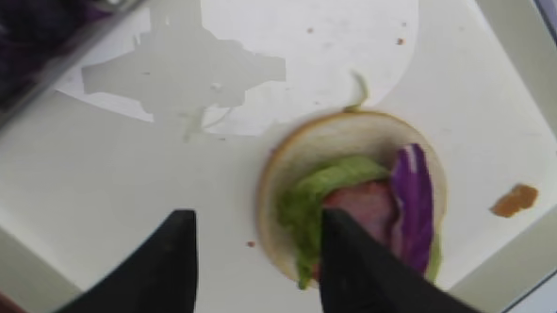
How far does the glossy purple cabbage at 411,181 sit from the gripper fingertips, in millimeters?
Right now, the glossy purple cabbage at 411,181 is 99 millimeters from the gripper tips.

